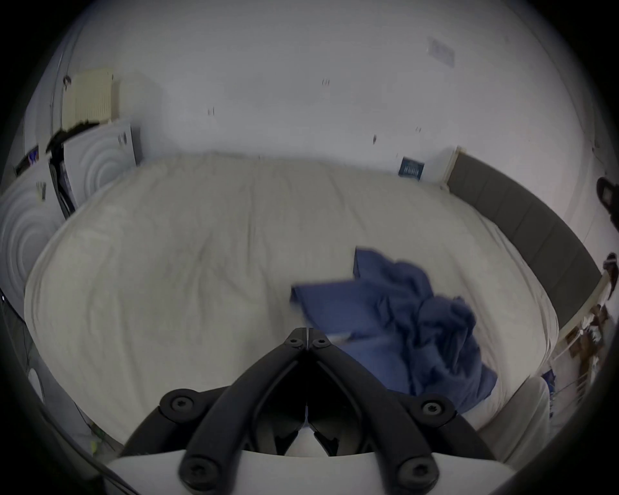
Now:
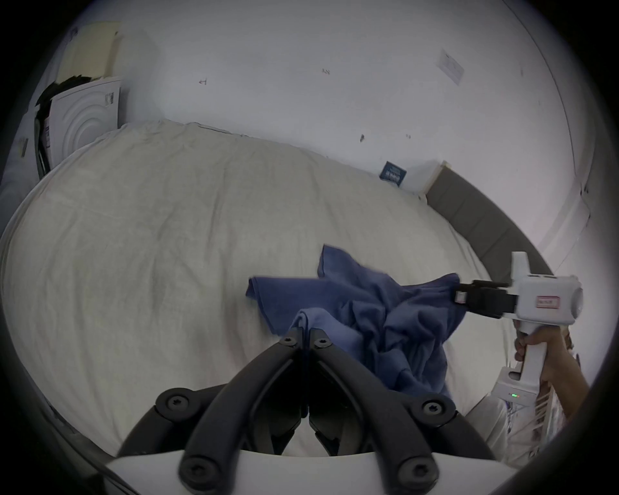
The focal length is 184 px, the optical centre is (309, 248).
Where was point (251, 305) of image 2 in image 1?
[296, 310]
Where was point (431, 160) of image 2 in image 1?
[445, 149]
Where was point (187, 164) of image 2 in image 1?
[214, 191]
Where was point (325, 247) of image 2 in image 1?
[357, 249]
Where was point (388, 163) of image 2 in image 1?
[404, 159]
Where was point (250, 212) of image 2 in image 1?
[282, 227]
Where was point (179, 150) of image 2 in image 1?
[203, 179]
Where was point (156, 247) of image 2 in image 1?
[199, 269]
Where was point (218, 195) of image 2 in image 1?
[249, 216]
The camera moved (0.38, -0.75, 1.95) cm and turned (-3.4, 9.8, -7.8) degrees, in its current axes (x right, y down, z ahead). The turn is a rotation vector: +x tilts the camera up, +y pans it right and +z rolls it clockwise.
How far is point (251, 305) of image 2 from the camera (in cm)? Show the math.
Match in image 1: (296, 310)
Lens distortion: small
Without the rotation = (296, 310) rotated by (3.4, -9.8, 7.8) degrees = (256, 295)
Shift in y = 295 − 305 = -10 px
Pixels from centre = 295 − 248 = 47 px
Depth = (focal length × move down − pixels from centre × move ahead) / shift = (184 × (-0.75) − 47 × 1.95) / (-10) = (-138 − 91.65) / (-10) = -229.65 / (-10) = 23.0 cm
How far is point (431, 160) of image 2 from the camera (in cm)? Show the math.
Match in image 1: (445, 149)
Lens distortion: too large to triangulate
Estimated depth ≈ 101.3 cm
